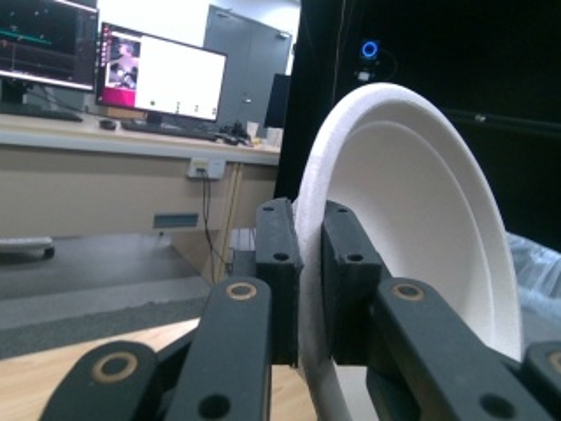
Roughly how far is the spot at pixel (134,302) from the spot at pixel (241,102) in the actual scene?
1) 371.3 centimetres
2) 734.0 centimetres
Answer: 1) 371.3 centimetres
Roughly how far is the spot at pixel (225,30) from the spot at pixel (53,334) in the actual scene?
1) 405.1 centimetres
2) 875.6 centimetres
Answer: 1) 405.1 centimetres
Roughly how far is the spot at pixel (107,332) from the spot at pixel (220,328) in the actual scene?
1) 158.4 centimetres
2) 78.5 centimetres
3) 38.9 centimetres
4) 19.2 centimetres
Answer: 1) 158.4 centimetres
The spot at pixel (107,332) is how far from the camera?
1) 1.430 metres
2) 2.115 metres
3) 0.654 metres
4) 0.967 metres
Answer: 1) 1.430 metres
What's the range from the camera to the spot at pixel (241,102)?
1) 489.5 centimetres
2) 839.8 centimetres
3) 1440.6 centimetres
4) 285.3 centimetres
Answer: 1) 489.5 centimetres
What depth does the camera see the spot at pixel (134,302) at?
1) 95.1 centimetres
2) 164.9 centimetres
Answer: 2) 164.9 centimetres
